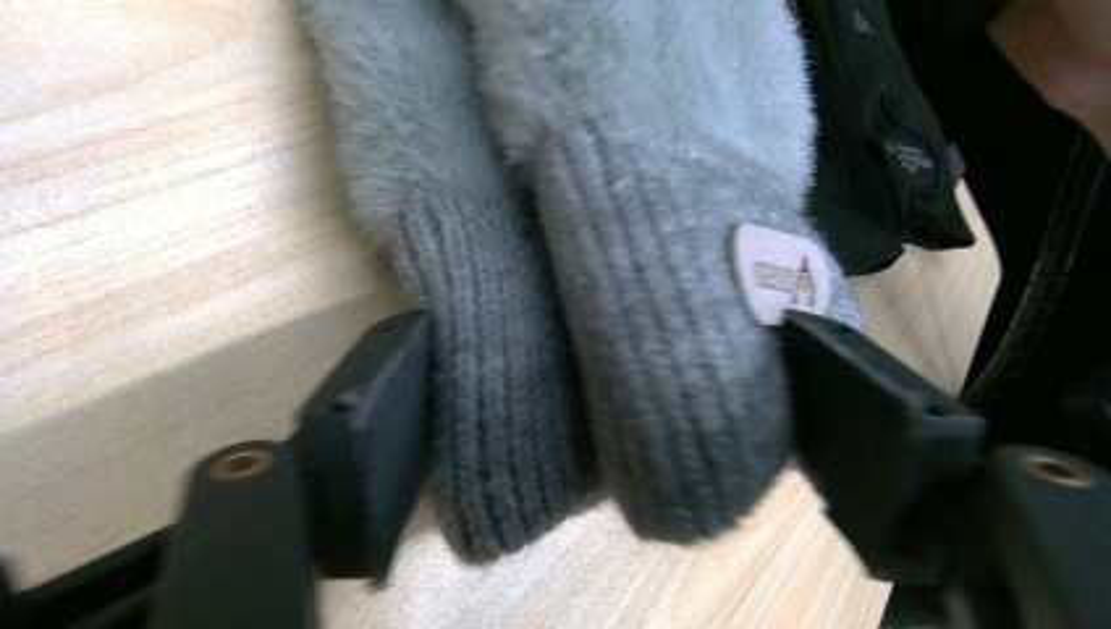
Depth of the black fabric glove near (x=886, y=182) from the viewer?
26.8 centimetres.

